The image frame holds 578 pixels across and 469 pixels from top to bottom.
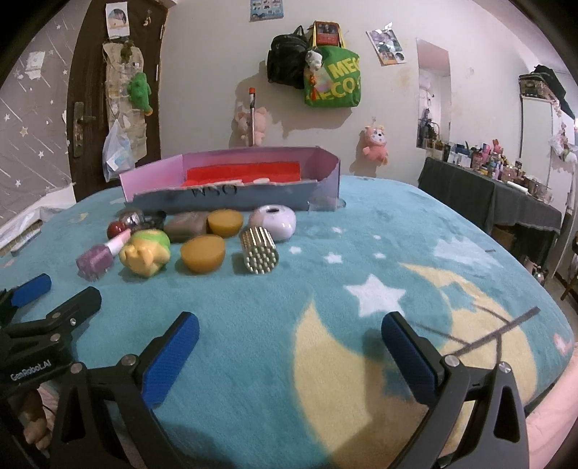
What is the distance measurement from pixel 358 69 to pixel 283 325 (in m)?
1.352

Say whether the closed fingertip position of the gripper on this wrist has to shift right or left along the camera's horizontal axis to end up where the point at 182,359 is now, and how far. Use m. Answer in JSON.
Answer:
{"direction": "left", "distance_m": 0.052}

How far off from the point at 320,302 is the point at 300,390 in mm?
61

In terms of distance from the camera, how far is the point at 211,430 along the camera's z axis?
0.065 meters

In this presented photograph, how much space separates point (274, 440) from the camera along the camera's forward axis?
0.208 feet

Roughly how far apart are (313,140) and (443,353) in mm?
1361

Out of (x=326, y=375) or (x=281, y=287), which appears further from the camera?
(x=281, y=287)

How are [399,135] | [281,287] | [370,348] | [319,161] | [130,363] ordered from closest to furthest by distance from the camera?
[130,363] < [370,348] < [281,287] < [319,161] < [399,135]

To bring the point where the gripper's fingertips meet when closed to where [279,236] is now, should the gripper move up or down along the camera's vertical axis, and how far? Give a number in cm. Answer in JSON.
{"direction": "up", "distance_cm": 4.9}

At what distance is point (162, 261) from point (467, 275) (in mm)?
261

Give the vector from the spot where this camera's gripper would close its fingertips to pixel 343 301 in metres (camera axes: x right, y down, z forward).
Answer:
(0.033, -0.004, 0.008)

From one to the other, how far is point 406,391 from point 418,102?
5.409ft

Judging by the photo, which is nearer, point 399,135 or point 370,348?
point 370,348

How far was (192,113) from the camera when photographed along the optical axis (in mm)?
1129

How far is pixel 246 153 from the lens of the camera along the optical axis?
17.23 inches

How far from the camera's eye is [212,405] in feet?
0.249

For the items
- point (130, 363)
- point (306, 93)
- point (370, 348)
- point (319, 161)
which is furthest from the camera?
point (306, 93)

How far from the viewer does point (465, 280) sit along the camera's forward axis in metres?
0.145

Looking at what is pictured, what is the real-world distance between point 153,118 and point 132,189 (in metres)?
1.267

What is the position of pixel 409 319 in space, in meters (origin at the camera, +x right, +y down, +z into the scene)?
(0.075, 0.043, 0.119)

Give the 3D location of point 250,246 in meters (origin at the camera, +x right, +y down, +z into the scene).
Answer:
(-0.028, -0.003, 0.160)

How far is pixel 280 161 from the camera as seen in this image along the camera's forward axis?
445mm

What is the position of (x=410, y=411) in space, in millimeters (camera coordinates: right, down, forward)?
(54, 72, 69)

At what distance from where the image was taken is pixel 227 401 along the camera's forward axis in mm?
78

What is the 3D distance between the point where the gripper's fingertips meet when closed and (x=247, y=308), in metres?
0.027

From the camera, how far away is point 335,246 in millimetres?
200
